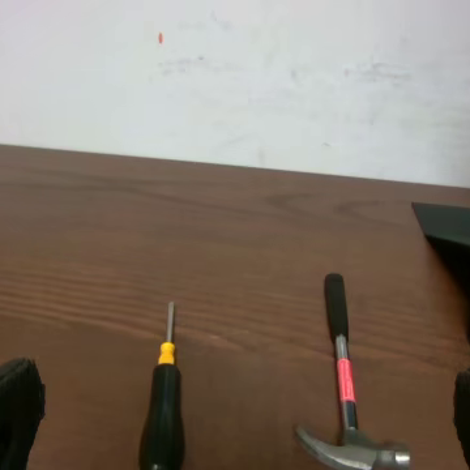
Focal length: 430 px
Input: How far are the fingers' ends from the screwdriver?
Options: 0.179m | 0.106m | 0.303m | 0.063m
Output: 0.179m
